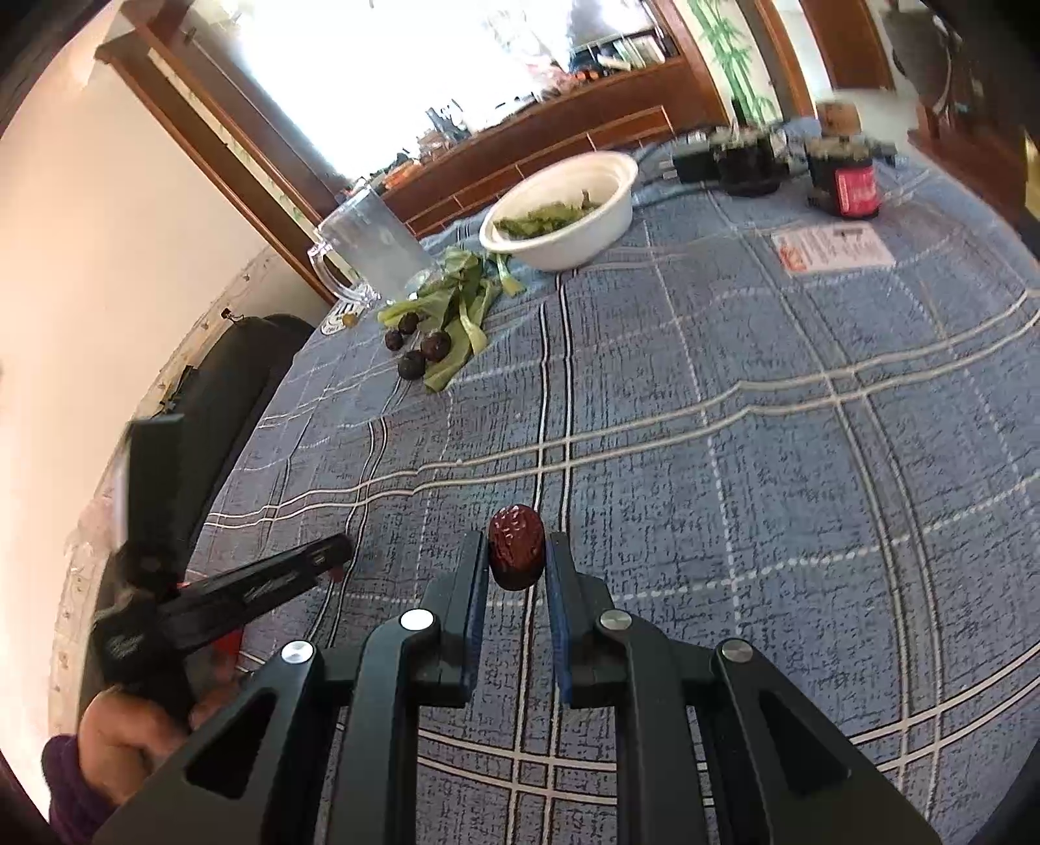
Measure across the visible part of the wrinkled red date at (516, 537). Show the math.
True size ≈ 2.6 cm
Edges: (515, 504), (519, 589)
Size in the image = √((519 - 515)² + (589 - 504)²) = 85 px
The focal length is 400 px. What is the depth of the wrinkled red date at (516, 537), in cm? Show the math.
Depth = focal length · true size / size in the image = 400 · 2.6 / 85 = 12.2 cm
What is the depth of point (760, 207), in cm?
23.5
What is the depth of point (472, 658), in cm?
7.2
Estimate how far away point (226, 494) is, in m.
0.443
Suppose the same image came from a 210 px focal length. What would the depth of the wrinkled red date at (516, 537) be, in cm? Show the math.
Depth = focal length · true size / size in the image = 210 · 2.6 / 85 = 6.4 cm
